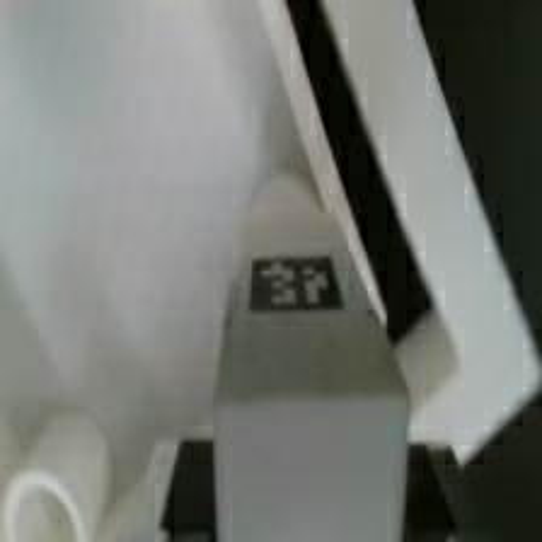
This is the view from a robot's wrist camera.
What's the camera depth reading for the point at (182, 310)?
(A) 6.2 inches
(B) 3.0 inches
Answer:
A
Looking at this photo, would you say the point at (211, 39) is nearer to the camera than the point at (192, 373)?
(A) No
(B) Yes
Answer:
B
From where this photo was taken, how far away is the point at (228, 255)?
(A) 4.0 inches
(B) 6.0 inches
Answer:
B
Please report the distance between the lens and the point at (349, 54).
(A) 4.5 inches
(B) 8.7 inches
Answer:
A
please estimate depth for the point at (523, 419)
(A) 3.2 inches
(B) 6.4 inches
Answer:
B
